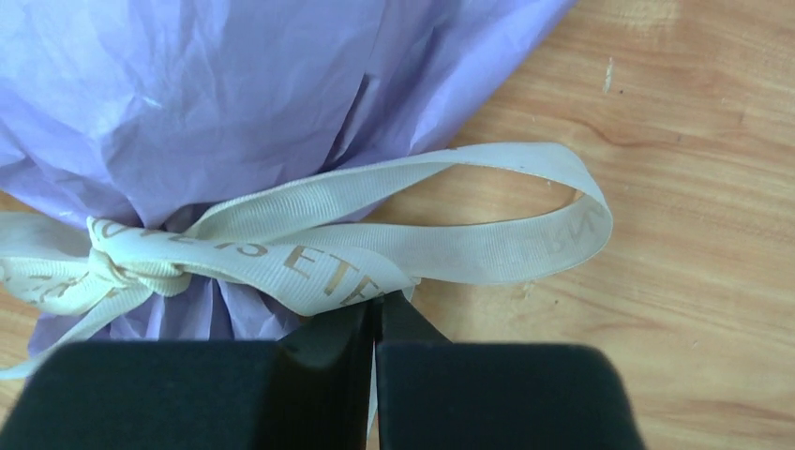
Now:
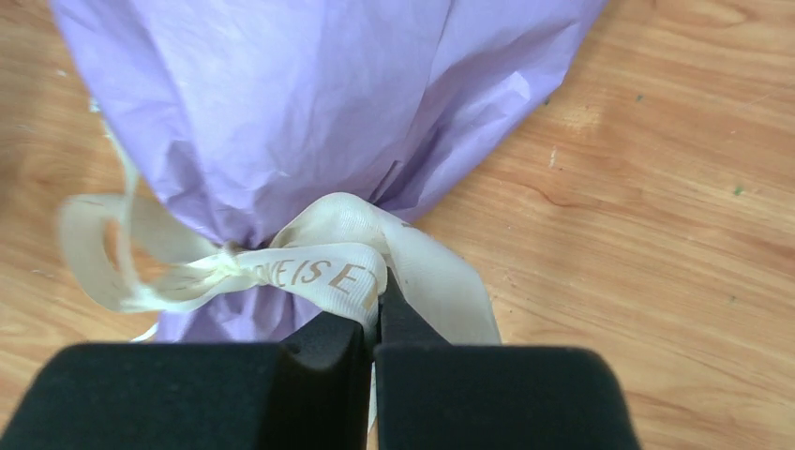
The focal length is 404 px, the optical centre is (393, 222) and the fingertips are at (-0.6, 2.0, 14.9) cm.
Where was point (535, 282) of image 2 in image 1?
[590, 259]
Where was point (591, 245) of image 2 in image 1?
[668, 200]
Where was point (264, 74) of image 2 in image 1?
out of view
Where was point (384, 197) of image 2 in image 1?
[356, 144]
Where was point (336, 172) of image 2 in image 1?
[258, 100]
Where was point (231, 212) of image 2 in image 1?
[84, 183]
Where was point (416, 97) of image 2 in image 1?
out of view
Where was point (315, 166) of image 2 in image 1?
[215, 89]
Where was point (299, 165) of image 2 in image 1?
[180, 84]
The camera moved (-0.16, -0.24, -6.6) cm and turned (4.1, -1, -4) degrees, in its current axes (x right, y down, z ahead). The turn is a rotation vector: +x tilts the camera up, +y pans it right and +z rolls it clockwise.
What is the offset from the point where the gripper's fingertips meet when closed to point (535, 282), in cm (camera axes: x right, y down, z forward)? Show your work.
Match in image 1: (590, 259)
Lens distortion: small
With the camera's turn undone = (590, 259) rotated by (-4.1, 1, 4) degrees = (597, 303)
Shift in x = 597 - 535 = 62 px
Pixels from centre = 597 - 393 = 204 px
Depth = (focal length · move right - pixels from centre · move ahead) / shift = (404 · (-0.16) - 204 · (-6.6)) / 62 = (-64.64 - (-1346.4)) / 62 = 1281.76 / 62 = 20.7 cm
Right of the camera = (x - centre x) · depth / focal length = (535 - 393) · 20.7 / 404 = 7.3 cm
Down from the camera = (y - centre y) · depth / focal length = (282 - 222) · 20.7 / 404 = 3.1 cm
From the fingertips = (right, down, depth) - fingertips = (7.3, 3.1, 20.7) - (-0.6, 2.0, 14.9) = (7.9, 1.1, 5.8) cm
Would the fingertips close on that exact spot? no
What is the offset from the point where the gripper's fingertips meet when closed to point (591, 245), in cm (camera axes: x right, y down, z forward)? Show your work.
Match in image 1: (668, 200)
Lens distortion: small
With the camera's turn undone = (668, 200) rotated by (-4.1, 1, 4) degrees = (678, 249)
Shift in x = 678 - 591 = 87 px
Pixels from centre = 678 - 393 = 285 px
Depth = (focal length · move right - pixels from centre · move ahead) / shift = (404 · (-0.16) - 285 · (-6.6)) / 87 = (-64.64 - (-1881)) / 87 = 1816.36 / 87 = 20.9 cm
Right of the camera = (x - centre x) · depth / focal length = (591 - 393) · 20.9 / 404 = 10.2 cm
Down from the camera = (y - centre y) · depth / focal length = (245 - 222) · 20.9 / 404 = 1.2 cm
From the fingertips = (right, down, depth) - fingertips = (10.2, 1.2, 20.9) - (-0.6, 2.0, 14.9) = (10.8, -0.8, 6.0) cm
Would the fingertips close on that exact spot? no
